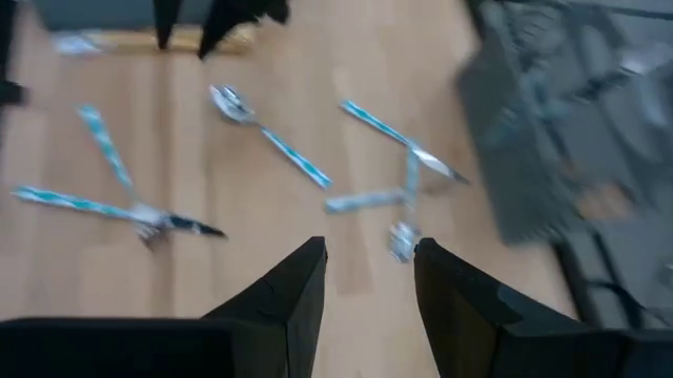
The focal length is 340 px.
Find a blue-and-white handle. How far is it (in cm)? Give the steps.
Position in the image: (311, 171)
Edge pixels: (263, 126), (328, 186)
Size in pixels = sqrt((328 - 263)^2 + (186 - 126)^2) = 88 px
True size ≈ 12.7 cm
Distance from the camera = focal length * true size / size in pixels = 340 * 12.7 / 88 = 49.1 cm
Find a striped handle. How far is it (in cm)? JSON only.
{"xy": [28, 193], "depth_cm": 37.7}
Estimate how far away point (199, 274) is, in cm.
39.2
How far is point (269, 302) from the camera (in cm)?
6.3
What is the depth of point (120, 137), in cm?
42.9
